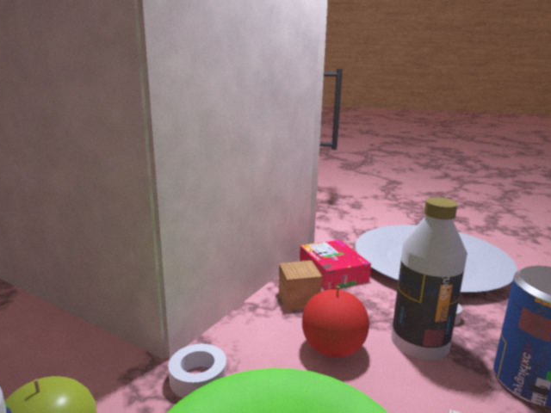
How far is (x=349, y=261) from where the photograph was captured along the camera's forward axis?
1.899 feet

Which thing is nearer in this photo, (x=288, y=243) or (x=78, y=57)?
(x=78, y=57)

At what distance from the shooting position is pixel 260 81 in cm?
47.2

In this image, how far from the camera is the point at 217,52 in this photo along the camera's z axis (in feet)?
1.319

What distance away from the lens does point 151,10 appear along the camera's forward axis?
328 millimetres

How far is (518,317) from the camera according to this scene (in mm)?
369

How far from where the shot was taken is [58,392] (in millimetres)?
299

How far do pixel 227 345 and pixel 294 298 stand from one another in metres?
0.104

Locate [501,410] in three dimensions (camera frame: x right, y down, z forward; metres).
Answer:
(0.202, 0.183, 0.367)

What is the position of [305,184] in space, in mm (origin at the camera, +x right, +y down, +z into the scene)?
(45, -33, 621)

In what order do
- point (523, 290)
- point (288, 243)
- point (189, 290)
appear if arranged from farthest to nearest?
point (288, 243), point (189, 290), point (523, 290)

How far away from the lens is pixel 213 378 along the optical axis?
37.7cm

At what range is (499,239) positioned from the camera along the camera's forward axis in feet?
2.425

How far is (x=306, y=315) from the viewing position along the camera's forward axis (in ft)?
1.392

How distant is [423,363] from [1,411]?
0.363 metres

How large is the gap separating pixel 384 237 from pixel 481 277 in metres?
0.170

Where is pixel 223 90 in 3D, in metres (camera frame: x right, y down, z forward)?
(-0.052, -0.117, 0.420)

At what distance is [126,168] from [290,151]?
24.5cm

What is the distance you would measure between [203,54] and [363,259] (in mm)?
350

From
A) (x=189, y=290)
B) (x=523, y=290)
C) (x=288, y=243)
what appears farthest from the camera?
(x=288, y=243)

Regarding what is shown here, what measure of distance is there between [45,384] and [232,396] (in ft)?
0.483
